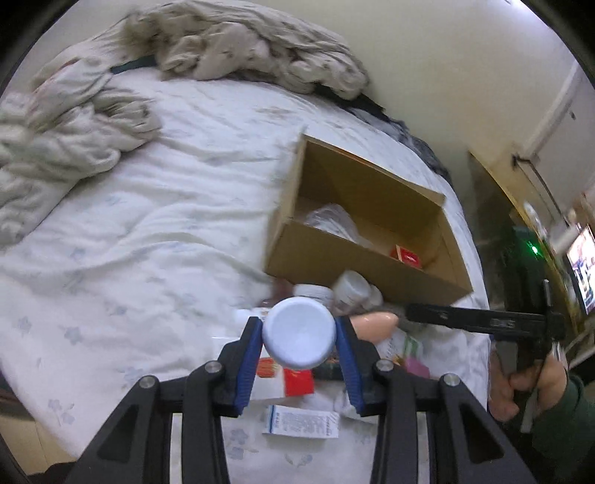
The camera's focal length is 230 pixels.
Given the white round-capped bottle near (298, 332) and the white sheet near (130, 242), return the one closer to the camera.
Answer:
white round-capped bottle
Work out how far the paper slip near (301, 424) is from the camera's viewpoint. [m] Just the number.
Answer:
0.159
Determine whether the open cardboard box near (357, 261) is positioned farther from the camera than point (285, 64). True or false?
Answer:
False.
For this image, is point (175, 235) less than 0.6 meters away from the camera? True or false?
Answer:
True.
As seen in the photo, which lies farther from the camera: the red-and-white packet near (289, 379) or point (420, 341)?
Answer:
point (420, 341)
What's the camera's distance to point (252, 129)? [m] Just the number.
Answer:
0.460
